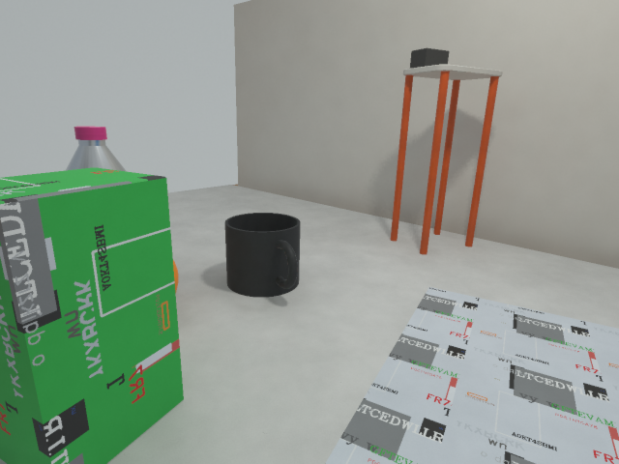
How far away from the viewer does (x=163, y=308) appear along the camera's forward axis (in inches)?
9.86

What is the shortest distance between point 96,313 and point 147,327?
3.9cm

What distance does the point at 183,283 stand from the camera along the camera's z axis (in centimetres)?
47.4

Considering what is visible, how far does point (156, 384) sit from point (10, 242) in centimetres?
13.4

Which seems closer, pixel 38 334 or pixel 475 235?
pixel 38 334

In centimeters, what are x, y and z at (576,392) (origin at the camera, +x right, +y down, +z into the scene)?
(20.9, 12.6, 30.2)

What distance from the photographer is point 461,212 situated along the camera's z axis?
2.429 ft

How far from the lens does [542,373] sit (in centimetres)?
32.4

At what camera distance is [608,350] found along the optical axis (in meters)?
0.36

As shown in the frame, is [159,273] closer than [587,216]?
Yes

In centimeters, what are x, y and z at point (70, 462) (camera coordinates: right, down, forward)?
(-12.8, 12.3, 20.7)

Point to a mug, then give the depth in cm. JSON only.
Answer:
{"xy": [262, 253], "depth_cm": 43.0}

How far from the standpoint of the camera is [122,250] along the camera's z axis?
0.707 ft

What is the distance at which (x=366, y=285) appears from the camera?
484 millimetres

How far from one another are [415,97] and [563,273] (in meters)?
0.41

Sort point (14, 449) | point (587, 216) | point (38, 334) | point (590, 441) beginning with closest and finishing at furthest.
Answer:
1. point (38, 334)
2. point (14, 449)
3. point (590, 441)
4. point (587, 216)

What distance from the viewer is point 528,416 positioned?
277 millimetres

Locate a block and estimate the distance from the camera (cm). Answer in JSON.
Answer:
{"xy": [428, 57], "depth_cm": 55.2}

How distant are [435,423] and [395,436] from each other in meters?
0.03
